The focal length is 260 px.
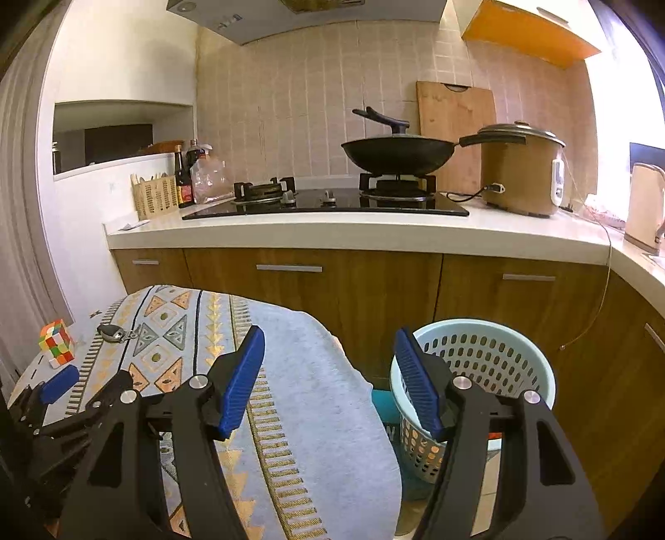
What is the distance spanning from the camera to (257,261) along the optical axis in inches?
20.63

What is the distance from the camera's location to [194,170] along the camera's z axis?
89.9 cm

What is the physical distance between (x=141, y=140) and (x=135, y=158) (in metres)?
0.475

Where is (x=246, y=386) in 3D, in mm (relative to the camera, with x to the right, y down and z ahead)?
(-33, 45, 88)

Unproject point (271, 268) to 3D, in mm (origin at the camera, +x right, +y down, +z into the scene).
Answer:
(-124, -6, 517)

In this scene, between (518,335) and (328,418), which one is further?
(518,335)

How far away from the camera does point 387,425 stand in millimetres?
496

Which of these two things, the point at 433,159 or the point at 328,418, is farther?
the point at 433,159

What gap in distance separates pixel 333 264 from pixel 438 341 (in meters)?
0.245

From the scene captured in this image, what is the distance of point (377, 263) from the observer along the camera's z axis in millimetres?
470

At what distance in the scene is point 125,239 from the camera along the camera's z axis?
594 millimetres

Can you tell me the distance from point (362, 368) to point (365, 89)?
956mm

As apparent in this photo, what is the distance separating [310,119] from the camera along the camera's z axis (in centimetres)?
89.0

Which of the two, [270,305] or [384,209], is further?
[384,209]

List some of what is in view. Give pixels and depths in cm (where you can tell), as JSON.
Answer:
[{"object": "wok", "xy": [395, 151], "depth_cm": 52.9}, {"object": "kettle", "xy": [643, 204]}, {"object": "rice cooker", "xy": [519, 170], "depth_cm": 47.1}, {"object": "kitchen counter", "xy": [332, 232], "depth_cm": 45.0}]

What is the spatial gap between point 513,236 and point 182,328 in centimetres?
57.7

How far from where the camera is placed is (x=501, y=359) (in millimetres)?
384

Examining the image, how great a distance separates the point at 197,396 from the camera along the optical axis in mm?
66
